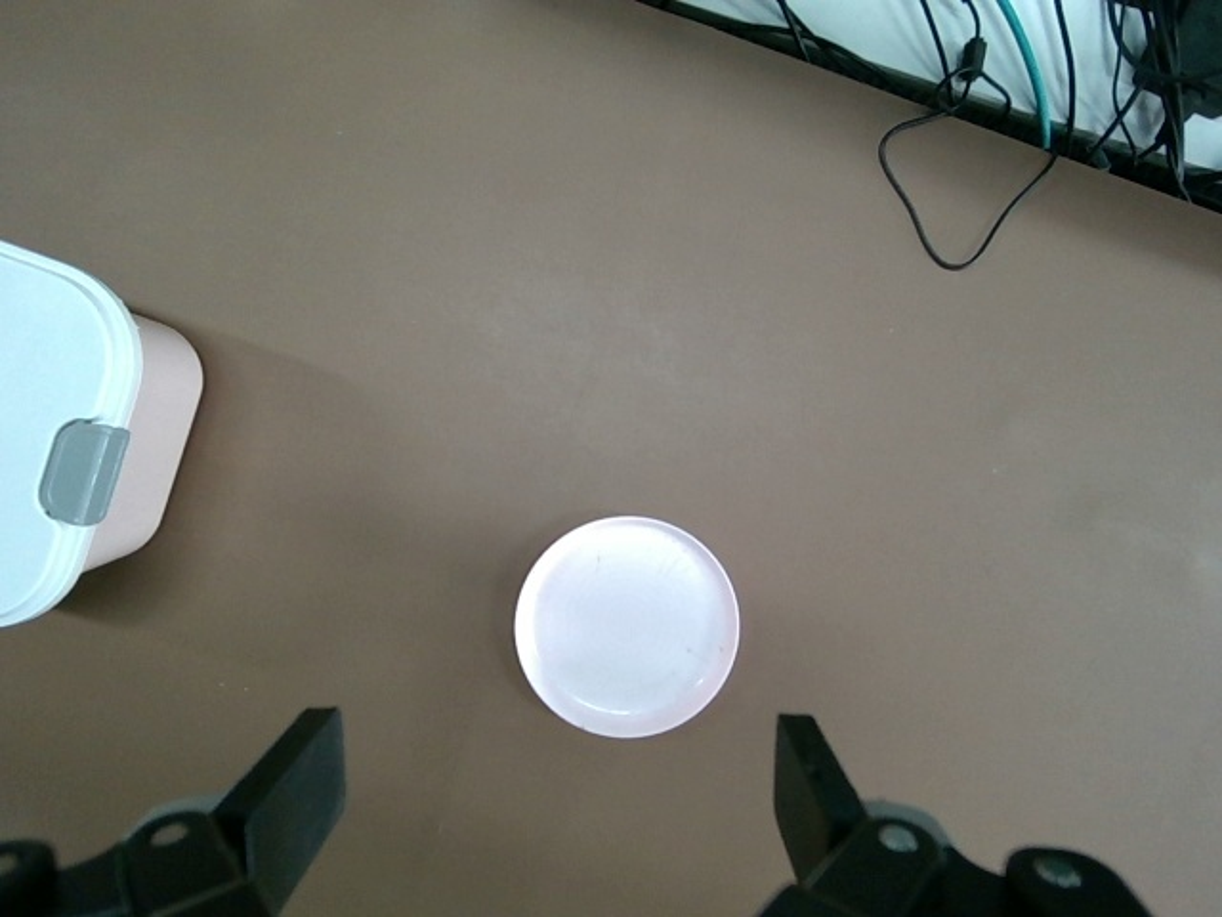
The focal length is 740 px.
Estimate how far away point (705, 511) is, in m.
0.63
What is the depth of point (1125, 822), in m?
0.65
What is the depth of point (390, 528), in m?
0.62
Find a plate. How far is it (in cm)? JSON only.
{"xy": [625, 629], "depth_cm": 62.6}
